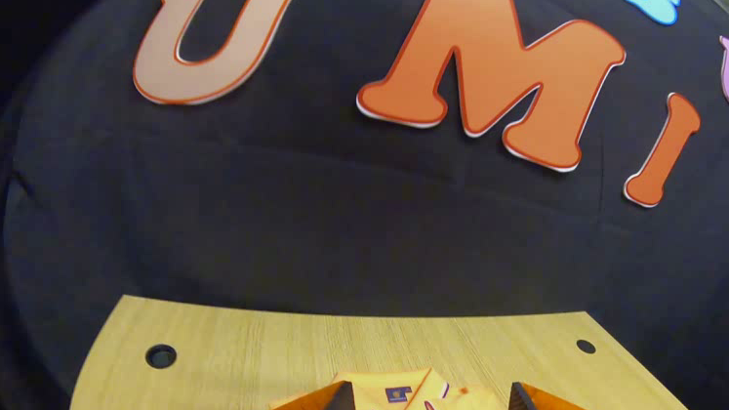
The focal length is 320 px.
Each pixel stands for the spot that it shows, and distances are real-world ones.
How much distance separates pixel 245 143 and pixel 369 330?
0.43m

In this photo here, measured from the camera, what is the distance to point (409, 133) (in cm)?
42.7

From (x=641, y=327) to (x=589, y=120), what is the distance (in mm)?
822

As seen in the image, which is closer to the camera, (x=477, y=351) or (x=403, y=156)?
(x=403, y=156)

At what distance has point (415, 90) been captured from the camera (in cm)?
39.7

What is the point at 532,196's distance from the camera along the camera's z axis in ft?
1.59

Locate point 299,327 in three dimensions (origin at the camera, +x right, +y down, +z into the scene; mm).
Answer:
(-130, 248, 529)

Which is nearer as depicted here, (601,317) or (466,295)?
(466,295)

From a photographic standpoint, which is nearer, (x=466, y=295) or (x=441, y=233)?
(x=441, y=233)

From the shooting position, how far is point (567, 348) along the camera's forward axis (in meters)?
0.52

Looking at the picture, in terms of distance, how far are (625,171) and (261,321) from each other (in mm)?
789

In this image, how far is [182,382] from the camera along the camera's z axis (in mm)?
343

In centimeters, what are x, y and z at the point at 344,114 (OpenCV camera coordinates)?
(-3.2, -14.0, 41.3)

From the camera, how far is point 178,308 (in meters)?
0.51

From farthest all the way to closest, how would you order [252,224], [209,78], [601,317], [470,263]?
[601,317] → [470,263] → [252,224] → [209,78]

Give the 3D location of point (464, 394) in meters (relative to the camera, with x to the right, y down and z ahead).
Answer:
(0.143, 0.331, 0.380)

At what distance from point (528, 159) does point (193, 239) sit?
1.845 ft

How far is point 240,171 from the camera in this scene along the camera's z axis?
1.415ft

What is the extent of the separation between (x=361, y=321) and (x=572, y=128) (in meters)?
0.56

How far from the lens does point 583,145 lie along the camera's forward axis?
436 mm

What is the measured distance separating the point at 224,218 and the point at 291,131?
181 mm

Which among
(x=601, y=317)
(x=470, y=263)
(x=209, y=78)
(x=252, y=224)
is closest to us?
(x=209, y=78)

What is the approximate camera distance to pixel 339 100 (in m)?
0.40
